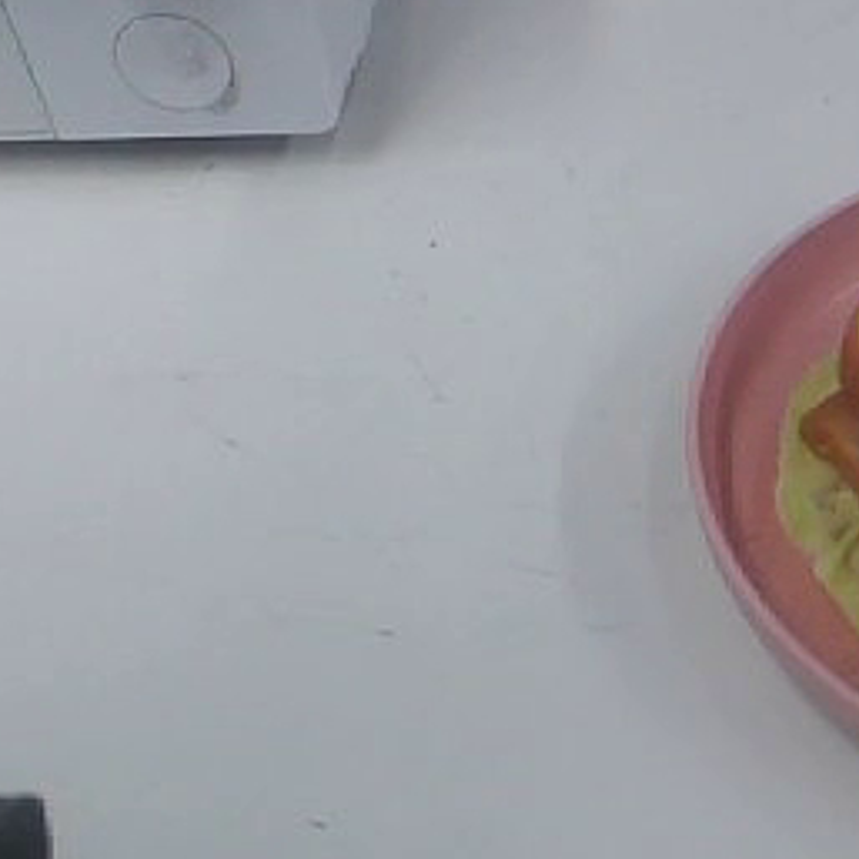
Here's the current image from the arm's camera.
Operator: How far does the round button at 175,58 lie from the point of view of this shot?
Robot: Approximately 50.9 cm.
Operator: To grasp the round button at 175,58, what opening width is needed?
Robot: Approximately 3.6 cm.
